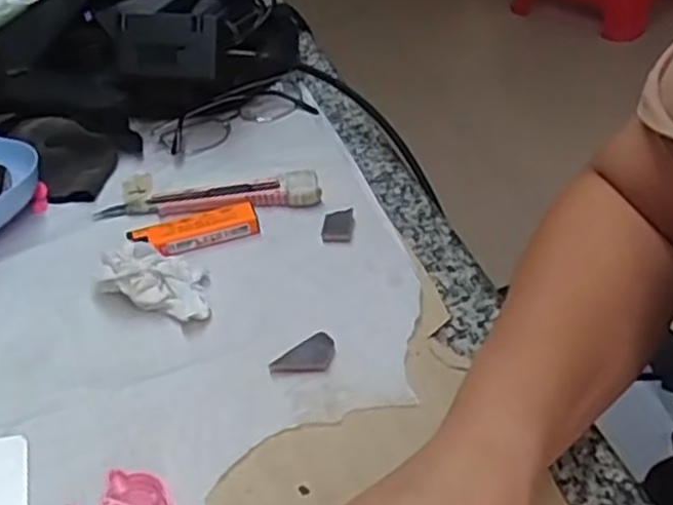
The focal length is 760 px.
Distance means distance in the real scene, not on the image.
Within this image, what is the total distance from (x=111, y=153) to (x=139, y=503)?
291 mm

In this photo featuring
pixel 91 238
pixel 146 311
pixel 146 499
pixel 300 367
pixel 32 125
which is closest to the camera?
pixel 146 499

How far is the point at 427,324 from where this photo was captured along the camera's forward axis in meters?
0.407

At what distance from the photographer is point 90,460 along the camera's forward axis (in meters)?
0.363

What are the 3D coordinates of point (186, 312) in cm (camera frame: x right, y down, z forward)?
(-8.4, 3.3, 42.3)

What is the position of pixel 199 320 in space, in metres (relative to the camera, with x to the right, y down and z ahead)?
(-0.076, 0.038, 0.421)

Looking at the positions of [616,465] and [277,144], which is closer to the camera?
[616,465]

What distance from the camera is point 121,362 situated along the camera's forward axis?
1.314 ft

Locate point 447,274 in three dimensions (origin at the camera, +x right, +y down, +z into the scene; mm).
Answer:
(64, 13, 439)

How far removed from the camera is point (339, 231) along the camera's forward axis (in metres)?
0.471

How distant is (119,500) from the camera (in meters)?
0.329

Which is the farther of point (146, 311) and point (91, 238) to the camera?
point (91, 238)

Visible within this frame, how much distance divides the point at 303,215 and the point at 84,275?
13.9cm

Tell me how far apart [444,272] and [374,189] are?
0.303 feet

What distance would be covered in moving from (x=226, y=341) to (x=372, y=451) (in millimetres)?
103

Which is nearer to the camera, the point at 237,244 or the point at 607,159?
the point at 607,159

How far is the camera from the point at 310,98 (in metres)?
0.600

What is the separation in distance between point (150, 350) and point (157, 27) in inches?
9.76

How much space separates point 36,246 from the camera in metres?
0.482

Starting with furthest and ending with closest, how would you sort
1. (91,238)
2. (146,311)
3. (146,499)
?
(91,238) > (146,311) > (146,499)

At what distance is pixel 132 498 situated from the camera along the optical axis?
33.3 centimetres

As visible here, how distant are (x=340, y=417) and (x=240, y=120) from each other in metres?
0.288

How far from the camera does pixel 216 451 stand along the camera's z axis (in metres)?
0.359
